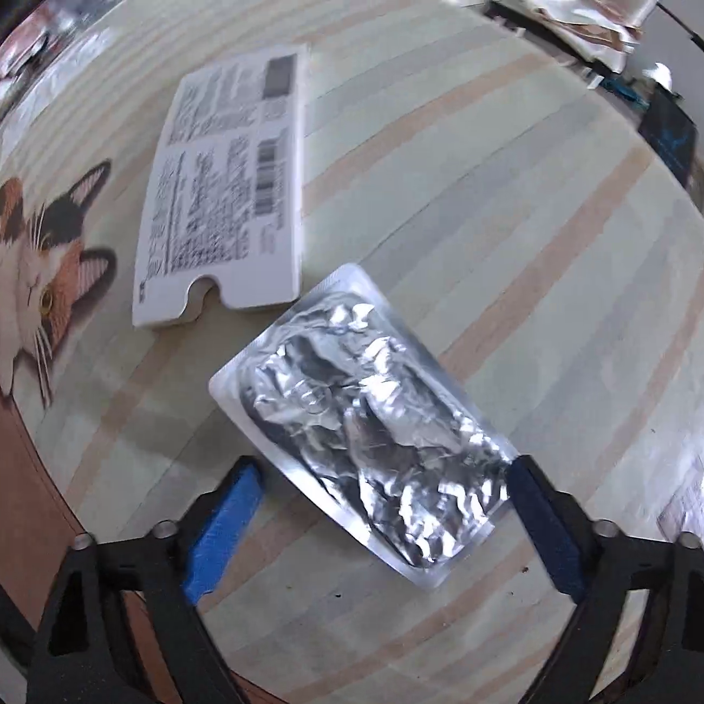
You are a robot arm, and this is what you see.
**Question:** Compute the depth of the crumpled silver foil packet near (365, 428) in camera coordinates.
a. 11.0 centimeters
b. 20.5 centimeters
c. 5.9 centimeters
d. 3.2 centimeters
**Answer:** a

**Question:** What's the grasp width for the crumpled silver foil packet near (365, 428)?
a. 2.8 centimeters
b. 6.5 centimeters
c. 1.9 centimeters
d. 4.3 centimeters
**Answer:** b

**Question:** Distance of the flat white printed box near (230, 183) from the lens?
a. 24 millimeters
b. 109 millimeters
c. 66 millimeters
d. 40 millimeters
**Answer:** b

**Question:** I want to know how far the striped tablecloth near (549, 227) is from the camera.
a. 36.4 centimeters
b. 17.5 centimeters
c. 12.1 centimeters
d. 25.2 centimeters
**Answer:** c

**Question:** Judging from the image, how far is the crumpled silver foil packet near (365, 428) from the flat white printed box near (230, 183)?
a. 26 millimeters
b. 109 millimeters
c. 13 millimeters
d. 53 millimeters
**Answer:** b

